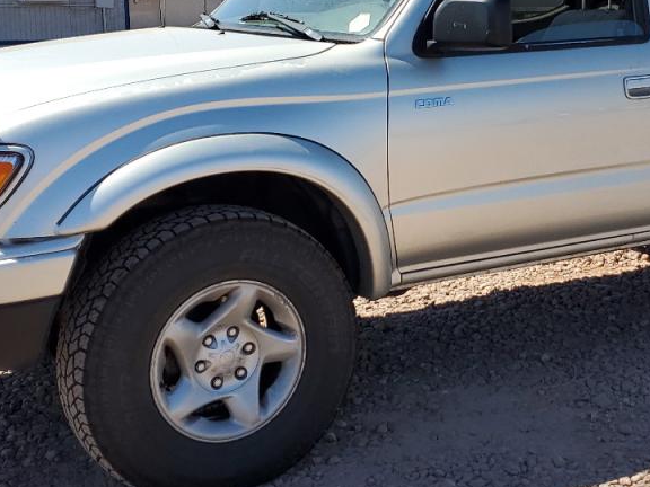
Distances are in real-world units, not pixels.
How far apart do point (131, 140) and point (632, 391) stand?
2286 millimetres

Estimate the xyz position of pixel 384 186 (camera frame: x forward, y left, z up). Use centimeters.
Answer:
(386, -21, 20)

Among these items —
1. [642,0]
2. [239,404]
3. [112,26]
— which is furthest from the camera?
[112,26]

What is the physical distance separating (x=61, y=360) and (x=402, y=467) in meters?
1.21

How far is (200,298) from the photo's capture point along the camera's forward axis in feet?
11.7

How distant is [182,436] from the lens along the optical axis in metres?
3.57

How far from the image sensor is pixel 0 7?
21931 mm

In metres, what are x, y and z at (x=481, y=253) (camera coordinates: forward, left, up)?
(4.17, -0.60, -0.04)

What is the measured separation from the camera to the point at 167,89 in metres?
3.57

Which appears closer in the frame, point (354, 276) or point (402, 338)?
point (354, 276)

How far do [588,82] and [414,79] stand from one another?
2.53 ft

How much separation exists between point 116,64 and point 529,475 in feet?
6.55

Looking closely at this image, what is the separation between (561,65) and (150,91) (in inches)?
62.8

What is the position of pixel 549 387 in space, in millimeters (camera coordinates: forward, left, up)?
(4512, -938, -604)

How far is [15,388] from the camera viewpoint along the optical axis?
4.67 m

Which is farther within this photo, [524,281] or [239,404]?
[524,281]

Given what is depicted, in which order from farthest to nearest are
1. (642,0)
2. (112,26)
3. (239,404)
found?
(112,26), (642,0), (239,404)

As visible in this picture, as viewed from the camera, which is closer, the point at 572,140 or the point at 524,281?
the point at 572,140

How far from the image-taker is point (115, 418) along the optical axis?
11.3ft

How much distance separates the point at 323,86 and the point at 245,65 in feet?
0.89

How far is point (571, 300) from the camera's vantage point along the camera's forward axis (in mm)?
5660

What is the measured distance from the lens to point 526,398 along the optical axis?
4.40 meters

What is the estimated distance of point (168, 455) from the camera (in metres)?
3.55
